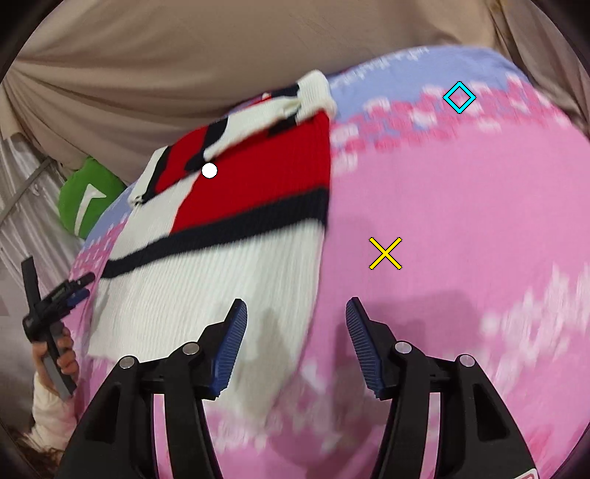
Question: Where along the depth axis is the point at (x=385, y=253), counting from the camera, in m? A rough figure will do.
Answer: 0.13 m

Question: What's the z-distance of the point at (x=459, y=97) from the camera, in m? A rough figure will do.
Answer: 0.16 m

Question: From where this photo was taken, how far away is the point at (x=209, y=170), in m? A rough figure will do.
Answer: 0.29 m

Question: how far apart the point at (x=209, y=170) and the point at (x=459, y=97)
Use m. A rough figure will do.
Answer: 0.34 m

